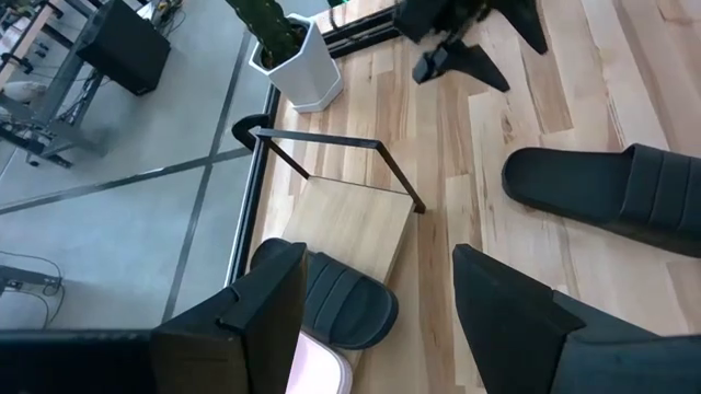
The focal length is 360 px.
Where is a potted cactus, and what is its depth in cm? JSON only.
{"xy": [290, 56], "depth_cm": 64.8}
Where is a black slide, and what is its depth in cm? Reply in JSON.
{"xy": [352, 305], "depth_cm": 42.3}
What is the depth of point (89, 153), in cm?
329.2
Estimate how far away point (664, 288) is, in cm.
37.5
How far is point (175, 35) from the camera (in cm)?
359.4
